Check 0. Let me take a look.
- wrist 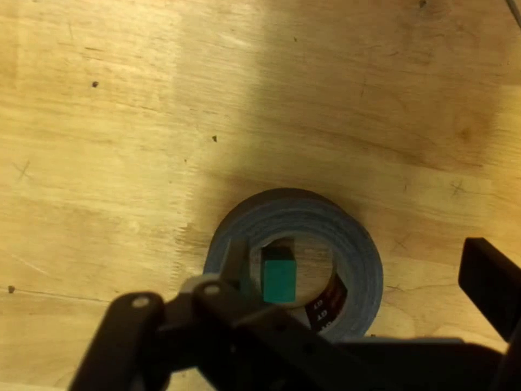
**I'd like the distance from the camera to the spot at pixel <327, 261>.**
32.2 centimetres

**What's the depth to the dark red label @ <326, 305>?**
30.5 centimetres

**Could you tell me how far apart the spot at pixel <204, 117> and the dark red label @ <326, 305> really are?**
17.1 centimetres

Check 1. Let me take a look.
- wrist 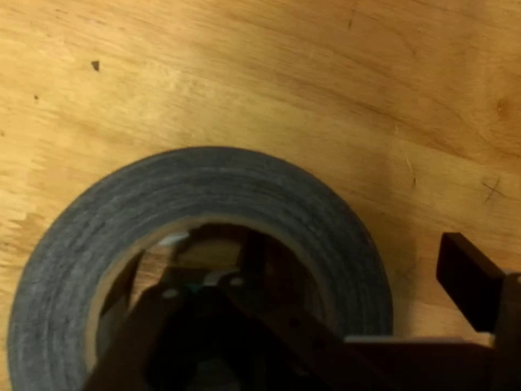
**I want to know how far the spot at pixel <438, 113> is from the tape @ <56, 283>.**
18.2 centimetres

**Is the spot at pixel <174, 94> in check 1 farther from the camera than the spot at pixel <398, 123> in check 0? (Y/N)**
N

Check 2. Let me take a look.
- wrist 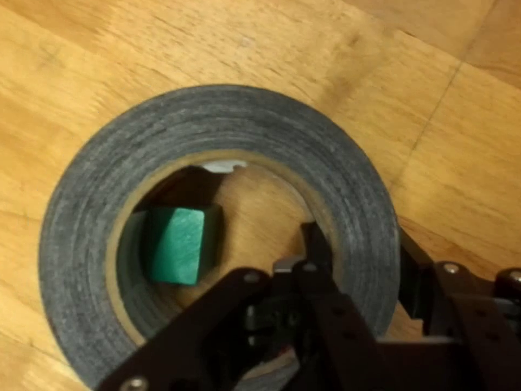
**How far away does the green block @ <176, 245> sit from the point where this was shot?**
17.0 centimetres

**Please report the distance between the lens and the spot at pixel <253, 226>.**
19.2 centimetres

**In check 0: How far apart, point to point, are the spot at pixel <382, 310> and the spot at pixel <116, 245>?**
22.5 centimetres

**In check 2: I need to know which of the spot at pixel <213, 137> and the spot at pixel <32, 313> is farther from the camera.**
The spot at pixel <32, 313>

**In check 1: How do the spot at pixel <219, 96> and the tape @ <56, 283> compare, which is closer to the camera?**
The tape @ <56, 283>

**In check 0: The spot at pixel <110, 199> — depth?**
31.1 centimetres

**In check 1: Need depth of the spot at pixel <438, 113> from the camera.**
19.5 centimetres

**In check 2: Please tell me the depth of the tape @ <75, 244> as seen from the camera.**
15.0 centimetres

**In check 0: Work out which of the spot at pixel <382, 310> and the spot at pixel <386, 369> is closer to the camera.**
The spot at pixel <386, 369>

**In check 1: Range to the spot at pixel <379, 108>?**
19.2 centimetres

